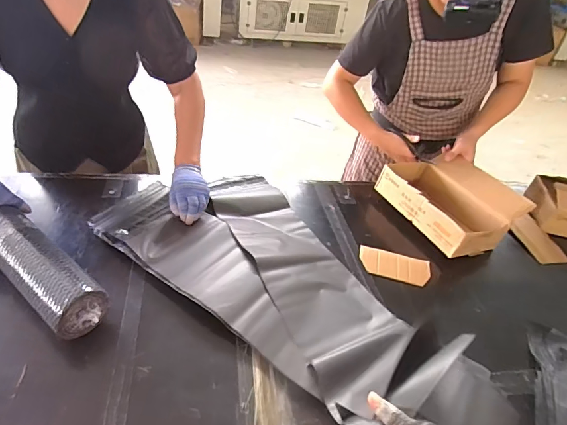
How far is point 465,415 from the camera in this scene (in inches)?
25.85

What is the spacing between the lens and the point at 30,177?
1.04 m

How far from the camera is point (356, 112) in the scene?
4.097 ft

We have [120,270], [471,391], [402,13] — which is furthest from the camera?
[402,13]

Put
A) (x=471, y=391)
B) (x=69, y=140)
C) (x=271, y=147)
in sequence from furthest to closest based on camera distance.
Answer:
1. (x=271, y=147)
2. (x=69, y=140)
3. (x=471, y=391)

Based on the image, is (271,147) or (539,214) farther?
(271,147)

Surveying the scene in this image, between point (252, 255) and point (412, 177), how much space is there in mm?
631

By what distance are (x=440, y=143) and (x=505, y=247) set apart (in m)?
0.38

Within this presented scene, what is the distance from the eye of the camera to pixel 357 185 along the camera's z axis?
3.773 feet

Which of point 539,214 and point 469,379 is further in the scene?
point 539,214

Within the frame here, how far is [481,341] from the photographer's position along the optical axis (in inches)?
32.36

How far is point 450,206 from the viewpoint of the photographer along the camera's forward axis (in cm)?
111.5

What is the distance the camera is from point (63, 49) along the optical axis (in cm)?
85.8

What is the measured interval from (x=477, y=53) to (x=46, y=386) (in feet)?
4.12

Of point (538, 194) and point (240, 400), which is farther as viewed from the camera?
point (538, 194)

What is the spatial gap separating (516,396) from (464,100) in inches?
32.17

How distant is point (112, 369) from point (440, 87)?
42.94 inches

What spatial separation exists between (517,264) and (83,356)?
103.6 centimetres

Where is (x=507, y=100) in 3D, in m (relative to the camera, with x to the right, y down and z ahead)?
(0.669, -0.337, 1.227)

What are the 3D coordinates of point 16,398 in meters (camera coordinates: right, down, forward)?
(-0.405, 0.281, 0.563)

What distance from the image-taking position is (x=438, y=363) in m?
0.54

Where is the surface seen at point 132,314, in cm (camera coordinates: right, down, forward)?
(-28.0, 18.9, 70.1)

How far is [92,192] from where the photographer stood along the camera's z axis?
99.1 cm
